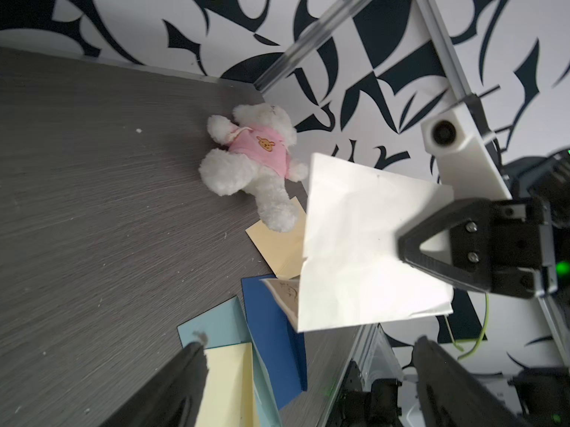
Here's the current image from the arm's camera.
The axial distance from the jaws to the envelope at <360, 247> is 0.068 meters.
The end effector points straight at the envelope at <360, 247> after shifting 0.033 meters right and 0.001 meters up.
